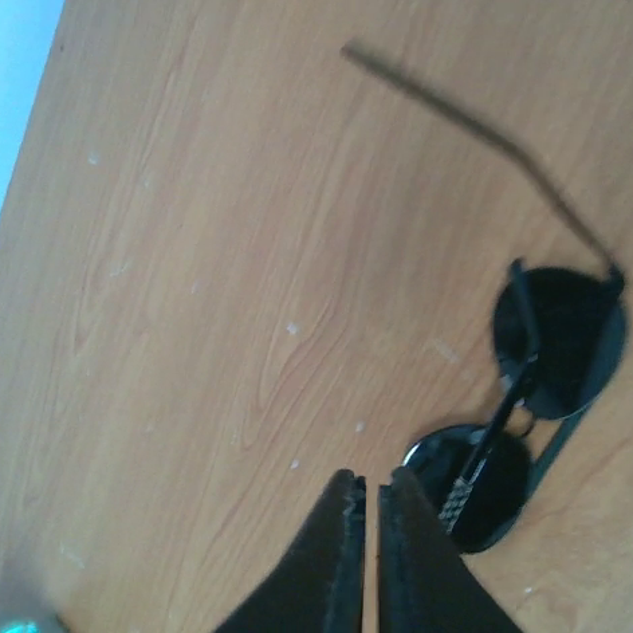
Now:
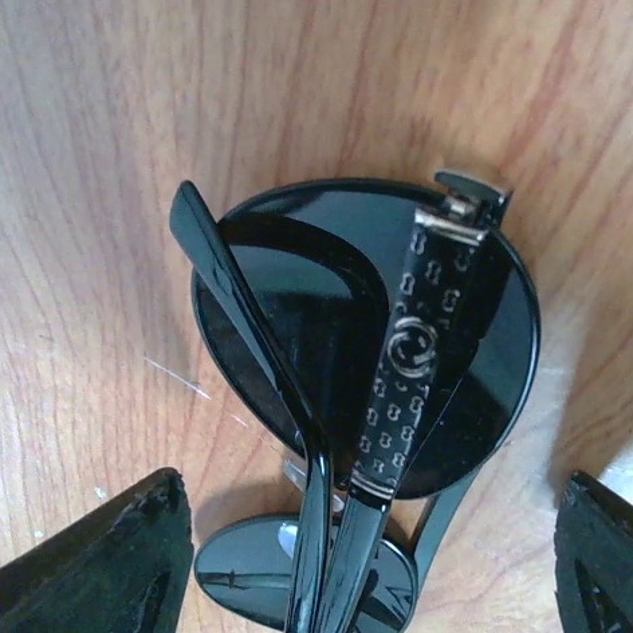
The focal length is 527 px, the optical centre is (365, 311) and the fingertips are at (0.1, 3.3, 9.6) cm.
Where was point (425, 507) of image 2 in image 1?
[554, 434]
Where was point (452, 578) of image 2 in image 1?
[552, 490]
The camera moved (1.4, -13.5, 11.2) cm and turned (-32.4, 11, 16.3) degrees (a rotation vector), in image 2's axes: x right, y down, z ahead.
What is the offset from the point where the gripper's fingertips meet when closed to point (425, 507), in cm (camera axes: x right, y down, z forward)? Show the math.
In image 1: (554, 434)
Lens distortion: small
Without the rotation = (554, 434) rotated by (32.4, -11, -16.3) degrees = (435, 86)
Shift in y = 86 - 507 = -421 px
Pixels from centre = 86 - 311 = -225 px
Depth = (focal length × move down - pixels from centre × move ahead) / shift = (527 × (-13.5) - (-225) × 11.2) / (-421) = (-7114.5 - (-2520)) / (-421) = -4594.5 / (-421) = 10.9 cm
Right of the camera = (x - centre x) × depth / focal length = (425 - 365) × 10.9 / 527 = 1.2 cm
Down from the camera = (y - centre y) × depth / focal length = (507 - 311) × 10.9 / 527 = 4.1 cm
From the fingertips = (right, down, depth) - fingertips = (1.2, 4.1, 10.9) - (0.1, 3.3, 9.6) = (1.1, 0.8, 1.3) cm
Would closing now pinch that exact spot? maybe
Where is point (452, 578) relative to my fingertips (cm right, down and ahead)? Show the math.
In image 1: (552, 490)
Lens distortion: small
Without the rotation = (552, 490) rotated by (32.4, -11, -16.3) degrees = (441, 142)
Shift in y = 142 - 578 = -436 px
Pixels from centre = 142 - 311 = -169 px
Depth = (focal length × move down - pixels from centre × move ahead) / shift = (527 × (-13.5) - (-169) × 11.2) / (-436) = (-7114.5 - (-1892.8)) / (-436) = -5221.7 / (-436) = 12.0 cm
Right of the camera = (x - centre x) × depth / focal length = (452 - 365) × 12.0 / 527 = 2.0 cm
Down from the camera = (y - centre y) × depth / focal length = (578 - 311) × 12.0 / 527 = 6.1 cm
From the fingertips = (right, down, depth) - fingertips = (2.0, 6.1, 12.0) - (0.1, 3.3, 9.6) = (1.9, 2.8, 2.4) cm
Would closing now pinch that exact spot? no
